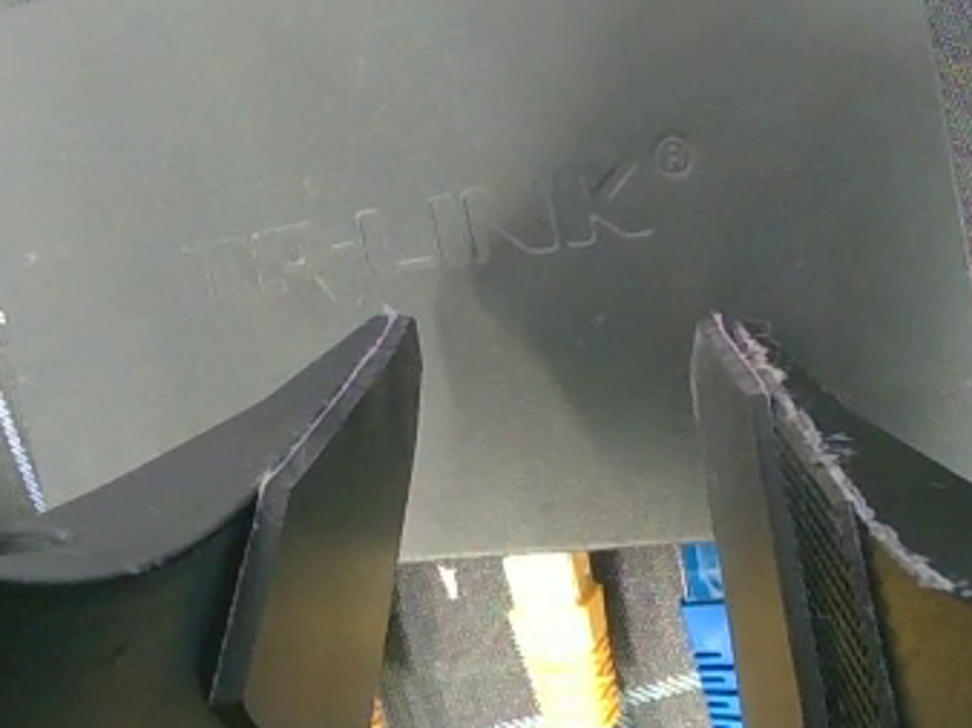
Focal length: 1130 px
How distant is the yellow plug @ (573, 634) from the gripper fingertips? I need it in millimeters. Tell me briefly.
The yellow plug @ (573, 634) lies roughly 54 millimeters from the fingertips.
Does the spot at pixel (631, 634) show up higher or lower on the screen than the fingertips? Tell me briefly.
In the picture, the spot at pixel (631, 634) appears lower than the fingertips.
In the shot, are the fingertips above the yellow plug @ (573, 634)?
Yes.
